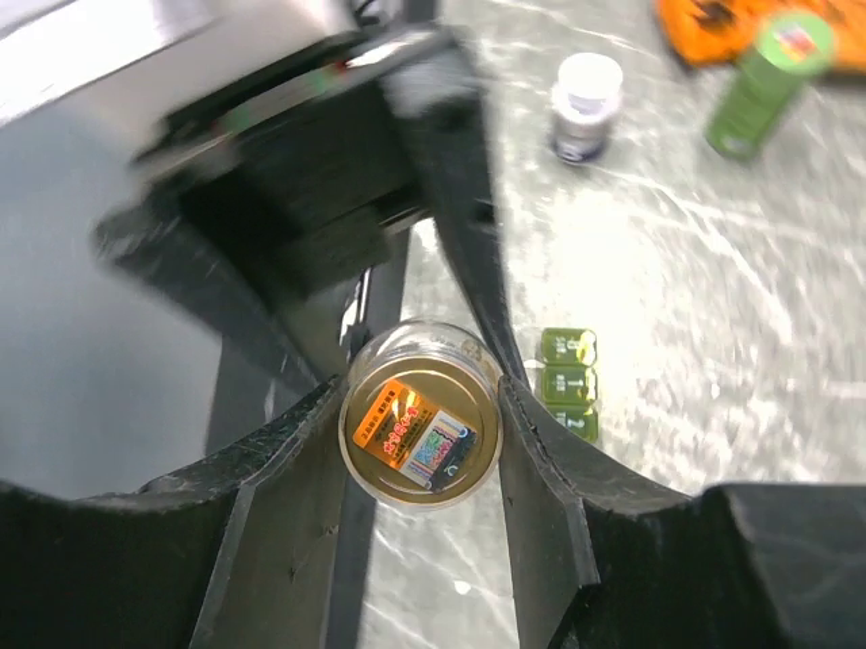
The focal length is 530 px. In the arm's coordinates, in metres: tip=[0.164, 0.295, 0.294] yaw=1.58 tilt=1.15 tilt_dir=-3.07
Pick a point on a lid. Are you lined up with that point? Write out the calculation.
Lid: pixel (420, 434)
Going straight down, the gripper lands at: (424, 387)
Offset right in the image ~ 0.003 m
Offset up in the image ~ -0.014 m
Image right, in the arm's axes = (cos(yaw), sin(yaw)) = (cos(1.58), sin(1.58)) = (-0.009, 1.000)
Image up, in the arm's axes = (-sin(yaw), cos(yaw)) = (-1.000, -0.009)
Move = offset right * image right + offset up * image up = 0.003 * (-0.009, 1.000) + (-0.014) * (-1.000, -0.009) = (0.014, 0.003) m
New position = tip + move = (0.164, 0.295) + (0.014, 0.003) = (0.178, 0.298) m
Distance to move = sqrt(0.014**2 + 0.003**2) = 0.014 m
Lined up (within 0.02 m)? 0.014 < 0.02, so yes
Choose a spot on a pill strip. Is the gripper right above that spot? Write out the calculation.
Pill strip: pixel (567, 386)
Going straight down, the gripper lands at: (424, 387)
Offset right in the image ~ 0.058 m
Offset up in the image ~ 0.038 m
Image right, in the arm's axes = (cos(yaw), sin(yaw)) = (cos(1.58), sin(1.58)) = (-0.009, 1.000)
Image up, in the arm's axes = (-sin(yaw), cos(yaw)) = (-1.000, -0.009)
Move = offset right * image right + offset up * image up = 0.058 * (-0.009, 1.000) + 0.038 * (-1.000, -0.009) = (-0.039, 0.058) m
New position = tip + move = (0.164, 0.295) + (-0.039, 0.058) = (0.125, 0.353) m
Distance to move = sqrt((-0.039)**2 + 0.058**2) = 0.070 m
Lined up (within 0.02 m)? 0.070 >= 0.02, so no
